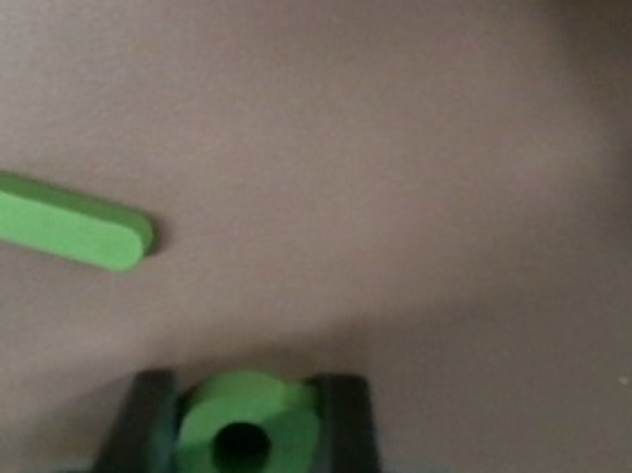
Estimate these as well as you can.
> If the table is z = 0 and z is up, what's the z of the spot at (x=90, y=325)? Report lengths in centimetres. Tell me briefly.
Measured up from the table, the spot at (x=90, y=325) is at 0.0 cm.
